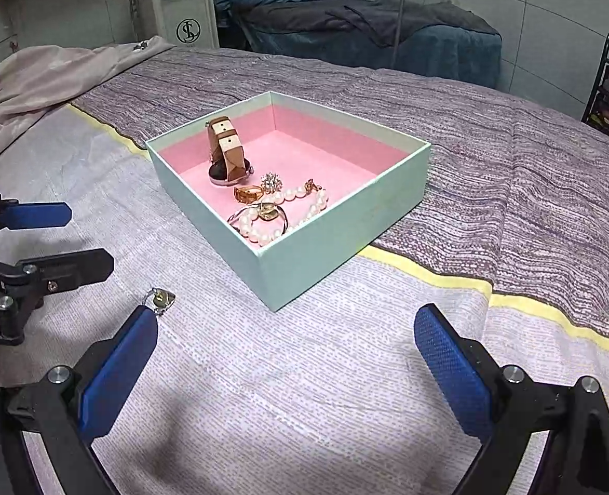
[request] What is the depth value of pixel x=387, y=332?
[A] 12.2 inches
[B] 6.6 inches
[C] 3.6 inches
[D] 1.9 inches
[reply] [B]
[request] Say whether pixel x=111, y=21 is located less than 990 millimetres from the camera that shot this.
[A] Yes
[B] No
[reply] [B]
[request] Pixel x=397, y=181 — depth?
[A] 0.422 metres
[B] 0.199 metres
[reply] [B]
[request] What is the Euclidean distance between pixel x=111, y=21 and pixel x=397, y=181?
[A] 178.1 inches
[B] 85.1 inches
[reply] [B]
